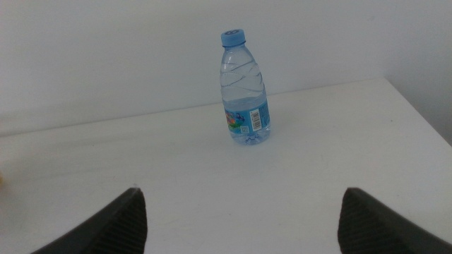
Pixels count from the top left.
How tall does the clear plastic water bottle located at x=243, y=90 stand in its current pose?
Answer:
6.4 inches
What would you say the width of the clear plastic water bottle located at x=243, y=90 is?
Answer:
2.4 inches
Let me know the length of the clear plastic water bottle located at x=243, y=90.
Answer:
6.7 inches
